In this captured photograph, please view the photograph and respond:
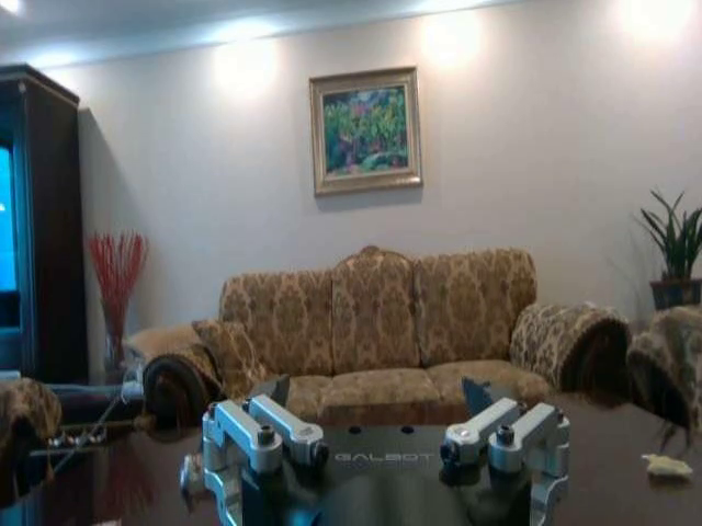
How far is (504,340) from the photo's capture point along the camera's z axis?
2.129m

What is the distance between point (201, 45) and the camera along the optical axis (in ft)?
8.873

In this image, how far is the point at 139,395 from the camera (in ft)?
5.841

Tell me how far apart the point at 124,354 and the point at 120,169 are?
1.144 m

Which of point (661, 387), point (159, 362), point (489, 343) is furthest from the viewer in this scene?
point (489, 343)

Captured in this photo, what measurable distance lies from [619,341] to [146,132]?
10.335 feet

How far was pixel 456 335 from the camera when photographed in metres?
2.149

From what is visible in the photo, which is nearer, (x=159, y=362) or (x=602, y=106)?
(x=159, y=362)

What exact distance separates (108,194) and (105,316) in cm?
74.5

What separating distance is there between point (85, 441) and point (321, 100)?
2098mm

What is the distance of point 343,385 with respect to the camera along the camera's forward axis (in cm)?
178.4

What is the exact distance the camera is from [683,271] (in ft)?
7.193

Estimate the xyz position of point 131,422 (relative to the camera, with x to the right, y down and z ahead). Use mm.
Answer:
(-1114, 585, 1759)

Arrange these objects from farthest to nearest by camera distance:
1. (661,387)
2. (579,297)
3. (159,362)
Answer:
(579,297) > (159,362) > (661,387)

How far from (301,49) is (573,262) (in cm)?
227.1

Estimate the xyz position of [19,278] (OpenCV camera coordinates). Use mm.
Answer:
(-2131, 62, 2245)

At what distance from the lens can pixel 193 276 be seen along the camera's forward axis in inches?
103.54

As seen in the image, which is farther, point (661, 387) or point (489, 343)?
point (489, 343)

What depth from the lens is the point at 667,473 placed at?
68.1 cm

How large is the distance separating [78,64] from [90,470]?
9.196ft

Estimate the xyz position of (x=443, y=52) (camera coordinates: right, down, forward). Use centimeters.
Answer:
(64.7, -116.9, 258.3)

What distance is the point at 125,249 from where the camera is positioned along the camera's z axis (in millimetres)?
2606

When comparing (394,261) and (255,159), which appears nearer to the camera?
(394,261)
